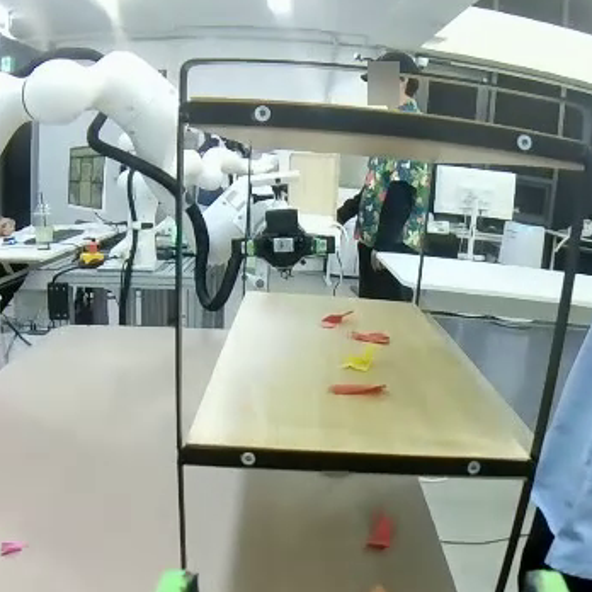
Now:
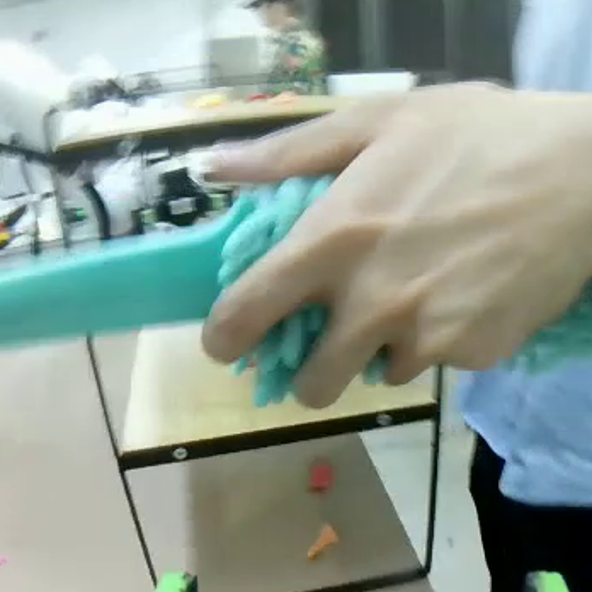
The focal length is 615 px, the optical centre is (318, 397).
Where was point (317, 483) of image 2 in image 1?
[376, 541]
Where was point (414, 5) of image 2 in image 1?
[534, 109]
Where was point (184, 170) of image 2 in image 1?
[291, 212]
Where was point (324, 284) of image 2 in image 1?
moved
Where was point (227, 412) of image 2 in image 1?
[305, 428]
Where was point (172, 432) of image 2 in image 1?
[244, 436]
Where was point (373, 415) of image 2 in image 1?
[463, 461]
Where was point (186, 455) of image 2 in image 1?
[253, 461]
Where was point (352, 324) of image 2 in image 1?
moved
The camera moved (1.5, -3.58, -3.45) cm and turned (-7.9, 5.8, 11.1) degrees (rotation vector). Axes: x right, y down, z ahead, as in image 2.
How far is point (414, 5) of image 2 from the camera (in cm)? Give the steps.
In image 1: (534, 109)
Lens distortion: too large to triangulate
Depth: about 364.2 cm
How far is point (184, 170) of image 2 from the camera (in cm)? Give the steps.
In image 1: (291, 212)
Lens distortion: too large to triangulate
Depth: about 90.4 cm
